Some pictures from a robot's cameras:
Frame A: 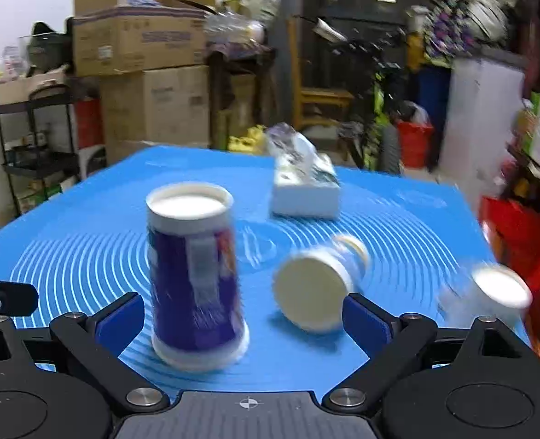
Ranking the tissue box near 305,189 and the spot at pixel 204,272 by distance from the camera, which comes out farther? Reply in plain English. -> Seen from the camera, of the tissue box near 305,189 and the spot at pixel 204,272 the further one is the tissue box near 305,189.
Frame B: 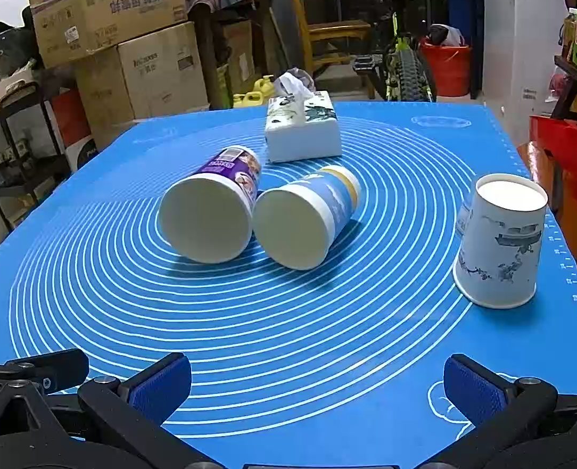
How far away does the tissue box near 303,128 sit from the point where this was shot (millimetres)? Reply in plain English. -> The photo places the tissue box near 303,128 at a depth of 469 millimetres.
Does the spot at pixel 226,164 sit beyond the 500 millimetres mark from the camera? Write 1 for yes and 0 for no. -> 0
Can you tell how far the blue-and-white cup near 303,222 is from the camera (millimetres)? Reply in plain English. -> The distance from the camera to the blue-and-white cup near 303,222 is 298 millimetres.
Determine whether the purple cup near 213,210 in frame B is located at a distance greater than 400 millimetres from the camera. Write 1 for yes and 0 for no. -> 0
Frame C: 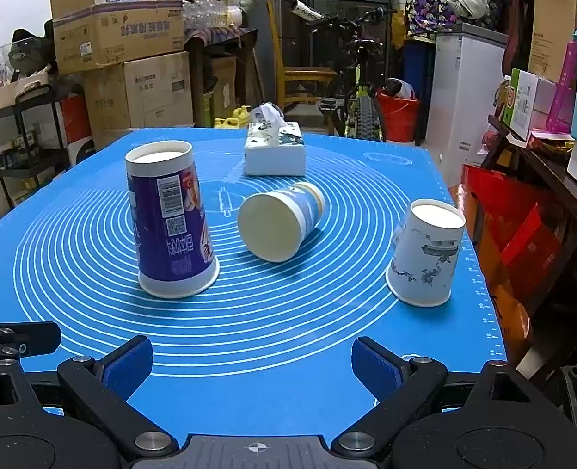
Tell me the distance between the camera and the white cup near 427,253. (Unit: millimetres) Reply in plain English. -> The white cup near 427,253 appears at a camera distance of 277 millimetres.
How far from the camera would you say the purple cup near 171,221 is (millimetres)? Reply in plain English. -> The purple cup near 171,221 is at a depth of 268 millimetres.
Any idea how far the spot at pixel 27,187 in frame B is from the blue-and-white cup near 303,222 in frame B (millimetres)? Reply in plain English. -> The 3D distance between the spot at pixel 27,187 in frame B and the blue-and-white cup near 303,222 in frame B comes to 1165 millimetres.
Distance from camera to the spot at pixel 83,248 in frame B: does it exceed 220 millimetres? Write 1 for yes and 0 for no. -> 1
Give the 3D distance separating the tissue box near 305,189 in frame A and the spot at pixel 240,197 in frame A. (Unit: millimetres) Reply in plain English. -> The direct distance between the tissue box near 305,189 in frame A and the spot at pixel 240,197 in frame A works out to 117 millimetres.
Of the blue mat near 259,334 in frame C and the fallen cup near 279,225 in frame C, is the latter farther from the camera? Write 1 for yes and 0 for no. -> 1
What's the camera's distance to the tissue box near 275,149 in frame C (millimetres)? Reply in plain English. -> The estimated depth of the tissue box near 275,149 in frame C from the camera is 501 millimetres.
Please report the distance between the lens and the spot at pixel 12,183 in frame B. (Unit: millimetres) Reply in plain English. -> The spot at pixel 12,183 in frame B is at a depth of 1116 millimetres.
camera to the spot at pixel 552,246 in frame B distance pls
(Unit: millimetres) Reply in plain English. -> In camera coordinates, the spot at pixel 552,246 in frame B has a depth of 299 millimetres.
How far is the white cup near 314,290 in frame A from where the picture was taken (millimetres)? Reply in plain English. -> The depth of the white cup near 314,290 in frame A is 271 millimetres.
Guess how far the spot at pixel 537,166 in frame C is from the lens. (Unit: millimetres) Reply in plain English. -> The photo places the spot at pixel 537,166 in frame C at a depth of 733 millimetres.
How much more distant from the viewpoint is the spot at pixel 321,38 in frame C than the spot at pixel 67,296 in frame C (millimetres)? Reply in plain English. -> Seen from the camera, the spot at pixel 321,38 in frame C lies further off than the spot at pixel 67,296 in frame C by about 2553 millimetres.
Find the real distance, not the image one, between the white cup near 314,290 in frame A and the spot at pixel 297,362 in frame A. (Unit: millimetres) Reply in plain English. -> The 3D distance between the white cup near 314,290 in frame A and the spot at pixel 297,362 in frame A comes to 59 millimetres.
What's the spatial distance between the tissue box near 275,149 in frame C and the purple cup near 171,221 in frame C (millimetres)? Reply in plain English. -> Between the tissue box near 275,149 in frame C and the purple cup near 171,221 in frame C, the distance is 271 millimetres.
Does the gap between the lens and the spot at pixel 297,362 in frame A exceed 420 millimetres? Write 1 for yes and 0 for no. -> 0
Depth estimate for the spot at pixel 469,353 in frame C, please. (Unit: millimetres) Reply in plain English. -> The spot at pixel 469,353 in frame C lies at roughly 250 millimetres from the camera.
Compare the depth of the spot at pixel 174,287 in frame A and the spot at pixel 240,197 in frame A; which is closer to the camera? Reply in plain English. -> When the spot at pixel 174,287 in frame A and the spot at pixel 240,197 in frame A are compared by distance to the camera, the closer is the spot at pixel 174,287 in frame A.
